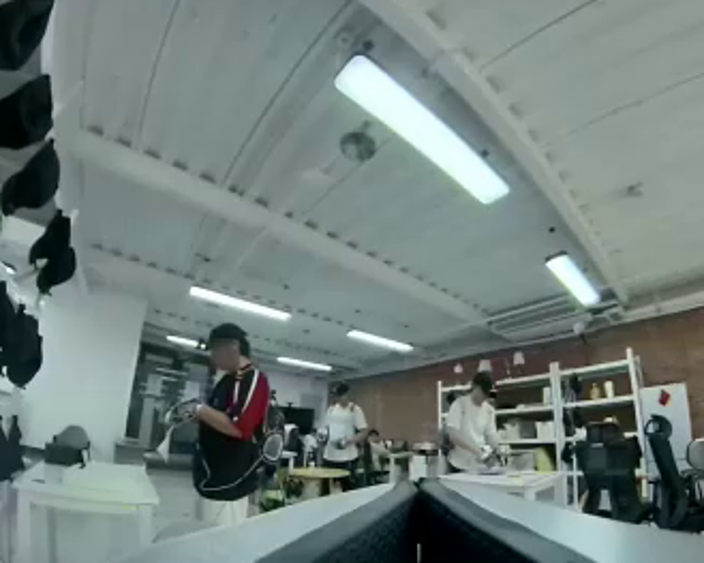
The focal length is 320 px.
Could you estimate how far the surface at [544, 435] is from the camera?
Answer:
It's roughly 3.197 m from the lens.
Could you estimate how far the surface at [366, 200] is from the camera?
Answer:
It's roughly 2.605 m from the lens.
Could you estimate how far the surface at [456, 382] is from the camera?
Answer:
It's roughly 4.535 m from the lens.
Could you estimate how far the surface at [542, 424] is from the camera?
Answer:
It's roughly 3.279 m from the lens.
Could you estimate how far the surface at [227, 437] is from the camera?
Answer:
It's roughly 1.485 m from the lens.
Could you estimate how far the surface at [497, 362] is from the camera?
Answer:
It's roughly 4.344 m from the lens.
